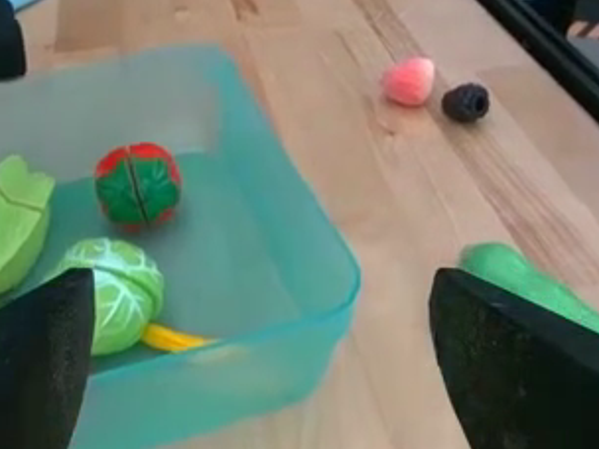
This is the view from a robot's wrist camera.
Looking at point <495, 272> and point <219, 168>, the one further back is point <219, 168>.
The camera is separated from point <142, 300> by 10 inches.
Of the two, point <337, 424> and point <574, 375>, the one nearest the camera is point <574, 375>.
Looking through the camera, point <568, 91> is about 17 inches away.
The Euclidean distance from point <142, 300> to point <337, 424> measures 4 inches.
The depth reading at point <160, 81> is 13 inches.
